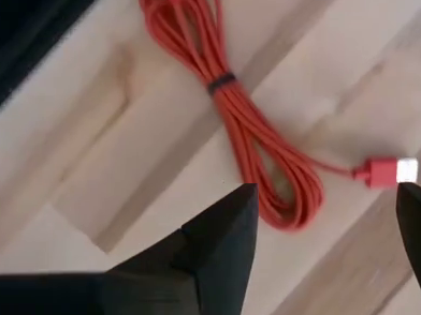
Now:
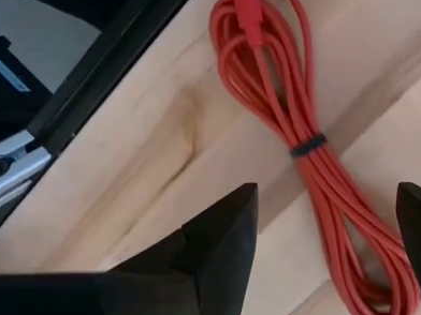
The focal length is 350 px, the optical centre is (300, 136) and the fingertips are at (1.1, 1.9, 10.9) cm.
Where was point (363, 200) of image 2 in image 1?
[271, 127]
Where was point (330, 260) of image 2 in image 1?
[244, 180]
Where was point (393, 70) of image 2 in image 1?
[286, 27]
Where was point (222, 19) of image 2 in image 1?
out of view
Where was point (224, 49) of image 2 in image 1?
[151, 7]
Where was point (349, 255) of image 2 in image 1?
[262, 176]
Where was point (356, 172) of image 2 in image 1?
[264, 108]
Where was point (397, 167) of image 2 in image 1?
[295, 101]
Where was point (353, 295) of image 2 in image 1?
[265, 204]
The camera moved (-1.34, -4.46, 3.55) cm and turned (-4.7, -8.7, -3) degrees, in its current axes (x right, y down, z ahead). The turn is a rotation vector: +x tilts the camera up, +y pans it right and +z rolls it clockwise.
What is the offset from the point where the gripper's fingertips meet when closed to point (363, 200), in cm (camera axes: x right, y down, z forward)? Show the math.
In image 1: (271, 127)
Lens distortion: small
Without the rotation = (271, 127) rotated by (4.7, 8.7, 3) degrees = (326, 98)
Shift in y = 98 - 200 = -102 px
Pixels from centre = 98 - 136 = -38 px
Depth = (focal length * move down - pixels from centre * move ahead) / shift = (350 * (-4.46) - (-38) * 3.55) / (-102) = (-1561 - (-134.9)) / (-102) = -1426.1 / (-102) = 14.0 cm
Right of the camera = (x - centre x) * depth / focal length = (363 - 300) * 14.0 / 350 = 2.5 cm
Down from the camera = (y - centre y) * depth / focal length = (200 - 136) * 14.0 / 350 = 2.6 cm
Offset = (right, down, depth) - fingertips = (2.5, 2.6, 14.0) - (1.1, 1.9, 10.9) = (1.4, 0.7, 3.1) cm
Would closing now pinch that exact spot? no
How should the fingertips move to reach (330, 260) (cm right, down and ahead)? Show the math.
In image 1: (244, 180)
Lens distortion: small
Without the rotation = (244, 180) rotated by (4.7, 8.7, 3) degrees = (296, 149)
Shift in y = 149 - 260 = -111 px
Pixels from centre = 149 - 136 = 13 px
Depth = (focal length * move down - pixels from centre * move ahead) / shift = (350 * (-4.46) - 13 * 3.55) / (-111) = (-1561 - 46.15) / (-111) = -1607.15 / (-111) = 14.5 cm
Right of the camera = (x - centre x) * depth / focal length = (330 - 300) * 14.5 / 350 = 1.2 cm
Down from the camera = (y - centre y) * depth / focal length = (260 - 136) * 14.5 / 350 = 5.1 cm
Offset = (right, down, depth) - fingertips = (1.2, 5.1, 14.5) - (1.1, 1.9, 10.9) = (0.1, 3.2, 3.6) cm
Would closing now pinch that exact spot? no
